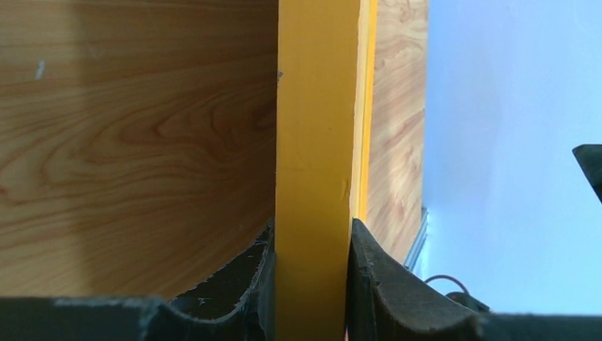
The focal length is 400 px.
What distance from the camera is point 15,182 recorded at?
14.3 centimetres

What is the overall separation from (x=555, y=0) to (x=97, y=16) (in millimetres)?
747

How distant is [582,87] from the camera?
67.9cm

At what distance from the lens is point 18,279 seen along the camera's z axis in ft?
0.483

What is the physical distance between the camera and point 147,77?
0.616ft

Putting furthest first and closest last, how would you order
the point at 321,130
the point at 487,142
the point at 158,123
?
the point at 487,142 > the point at 158,123 > the point at 321,130

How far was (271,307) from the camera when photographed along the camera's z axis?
9.8 cm

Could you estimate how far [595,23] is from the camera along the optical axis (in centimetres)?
63.8

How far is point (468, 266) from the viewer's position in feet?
3.009

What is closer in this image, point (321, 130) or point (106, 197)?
point (321, 130)

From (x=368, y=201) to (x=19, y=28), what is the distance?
16.26 inches

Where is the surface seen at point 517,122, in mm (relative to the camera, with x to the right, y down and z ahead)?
(423, -93, 749)

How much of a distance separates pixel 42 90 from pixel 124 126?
0.037m

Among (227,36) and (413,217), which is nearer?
(227,36)

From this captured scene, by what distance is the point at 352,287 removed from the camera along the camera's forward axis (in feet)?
0.349

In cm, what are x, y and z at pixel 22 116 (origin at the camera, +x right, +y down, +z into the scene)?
(-9.8, -1.9, 14.3)

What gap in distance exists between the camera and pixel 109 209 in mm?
177

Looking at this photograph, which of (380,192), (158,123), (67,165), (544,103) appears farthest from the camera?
(544,103)

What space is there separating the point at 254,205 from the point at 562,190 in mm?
733

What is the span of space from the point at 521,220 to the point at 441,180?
0.184m

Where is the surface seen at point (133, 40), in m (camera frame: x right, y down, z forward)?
(-0.074, -0.058, 0.179)

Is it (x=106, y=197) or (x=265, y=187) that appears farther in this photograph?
(x=265, y=187)

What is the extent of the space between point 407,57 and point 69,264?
21.66 inches
